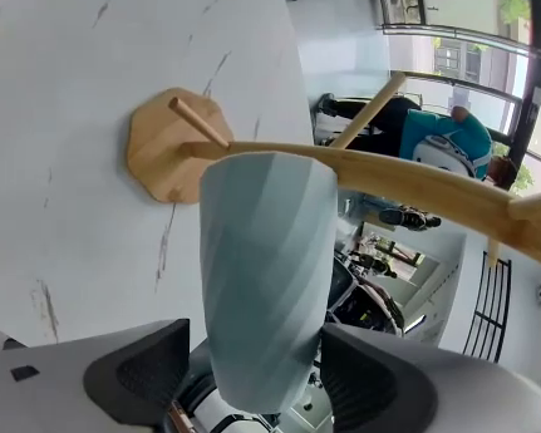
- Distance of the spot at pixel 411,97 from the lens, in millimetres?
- Approximately 2713 mm.
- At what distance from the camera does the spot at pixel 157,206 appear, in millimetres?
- Approximately 251 mm.
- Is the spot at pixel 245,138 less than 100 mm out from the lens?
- Nope.
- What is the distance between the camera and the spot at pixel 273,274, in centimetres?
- Approximately 6.6 cm.
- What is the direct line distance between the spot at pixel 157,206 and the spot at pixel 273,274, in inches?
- Approximately 9.9 in.
